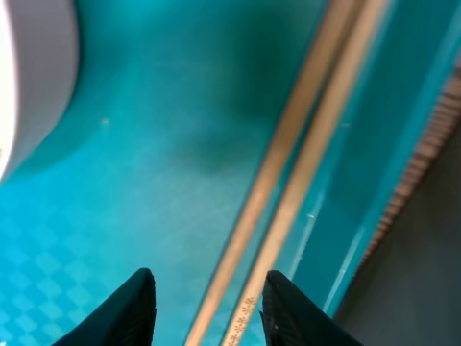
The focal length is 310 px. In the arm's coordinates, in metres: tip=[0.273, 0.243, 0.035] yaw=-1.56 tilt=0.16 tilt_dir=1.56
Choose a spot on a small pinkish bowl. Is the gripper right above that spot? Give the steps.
Small pinkish bowl: at (12, 37)
Where the gripper would land: (222, 218)
Gap right in the image ≈ -0.040 m
Gap up in the image ≈ 0.069 m
Image right, in the arm's axes = (cos(yaw), sin(yaw)) = (cos(-1.56), sin(-1.56)) = (0.011, -1.000)
Image up, in the arm's axes = (-sin(yaw), cos(yaw)) = (1.000, 0.011)
Move = gap right × image right + gap up × image up = -0.040 × (0.011, -1.000) + 0.069 × (1.000, 0.011) = (0.069, 0.041) m
Target = tip + move = (0.273, 0.243) + (0.069, 0.041) = (0.342, 0.284) m
Length of the move = √(0.069² + 0.041²) = 0.080 m
Lined up (within 0.02 m)? 0.080 ≥ 0.02, so no
